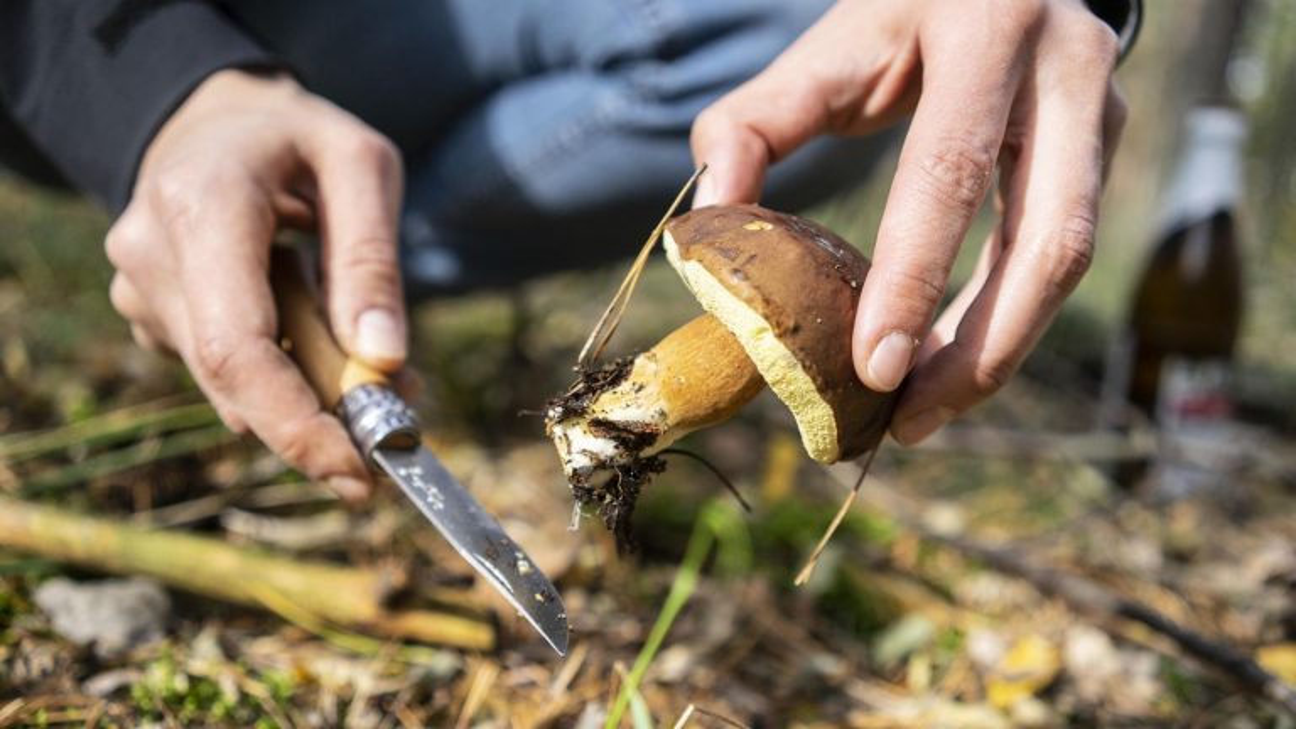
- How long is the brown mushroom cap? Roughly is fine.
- 0.06 m
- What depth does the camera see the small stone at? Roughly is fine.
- 0.34 m
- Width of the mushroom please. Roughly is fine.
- 0.06 m
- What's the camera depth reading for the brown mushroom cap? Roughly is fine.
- 0.27 m
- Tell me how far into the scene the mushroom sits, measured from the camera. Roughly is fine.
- 0.29 m
